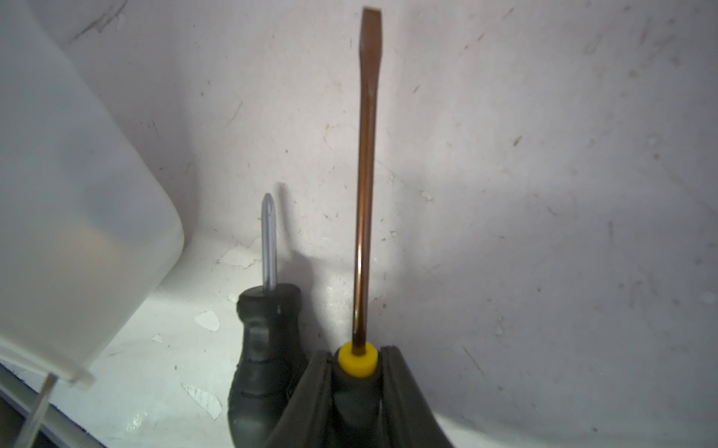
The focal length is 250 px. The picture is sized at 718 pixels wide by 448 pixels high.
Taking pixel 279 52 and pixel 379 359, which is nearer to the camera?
pixel 379 359

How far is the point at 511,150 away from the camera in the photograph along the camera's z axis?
0.085m

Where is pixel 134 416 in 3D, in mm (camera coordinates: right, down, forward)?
(-148, 122, 168)

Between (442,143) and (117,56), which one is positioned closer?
(442,143)

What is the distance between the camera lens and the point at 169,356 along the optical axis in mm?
150

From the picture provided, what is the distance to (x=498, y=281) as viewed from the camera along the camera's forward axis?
0.090 metres

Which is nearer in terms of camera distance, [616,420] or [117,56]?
[616,420]

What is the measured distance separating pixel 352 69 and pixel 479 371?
119mm

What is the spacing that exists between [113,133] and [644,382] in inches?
7.73

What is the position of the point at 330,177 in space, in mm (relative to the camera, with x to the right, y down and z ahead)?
(-11, -17, 106)

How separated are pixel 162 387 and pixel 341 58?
0.201 meters

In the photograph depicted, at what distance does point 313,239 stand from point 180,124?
0.093 metres

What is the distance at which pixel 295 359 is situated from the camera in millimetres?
105

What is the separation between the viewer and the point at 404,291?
3.97 inches

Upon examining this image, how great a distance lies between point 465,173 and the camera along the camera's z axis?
0.295 feet

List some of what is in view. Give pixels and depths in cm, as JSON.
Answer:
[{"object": "stubby driver", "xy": [268, 349], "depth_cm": 9.8}]

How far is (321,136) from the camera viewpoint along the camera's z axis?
0.106 meters

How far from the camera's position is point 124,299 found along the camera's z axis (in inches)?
3.73
